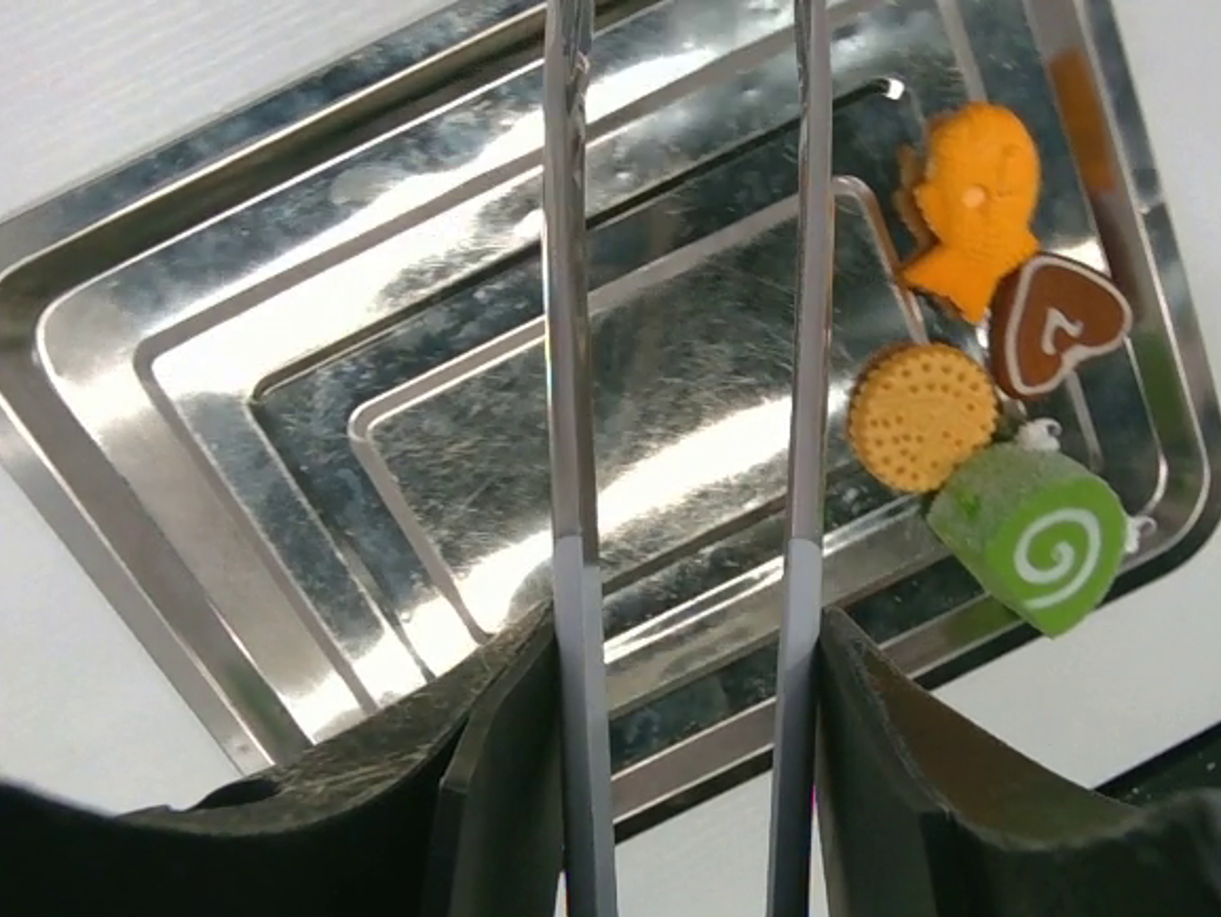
Which vertical line of a 3x3 composition grid lies farther from the green sweet located at (1027,516): left or right?
A) right
B) left
Answer:
B
Sorting the green sweet located at (1027,516) and the orange fish-shaped sweet located at (979,189) by pixel row counted from the top, largest first, which ends up first in the list: the green sweet located at (1027,516) or the orange fish-shaped sweet located at (979,189)?
A) the orange fish-shaped sweet
B) the green sweet
Answer:
B
If the picture loses rows of pixels from its bottom, does the green sweet located at (1027,516) outlast the brown heart?
A) yes
B) no
Answer:
B
Would turning the camera right reduce the error in centring the orange fish-shaped sweet located at (979,189)?
A) yes
B) no
Answer:
A
